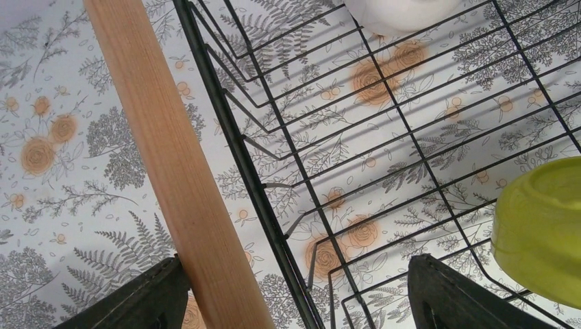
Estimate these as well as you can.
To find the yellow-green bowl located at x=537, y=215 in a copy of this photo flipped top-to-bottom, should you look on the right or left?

right

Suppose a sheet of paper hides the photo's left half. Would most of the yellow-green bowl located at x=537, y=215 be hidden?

no

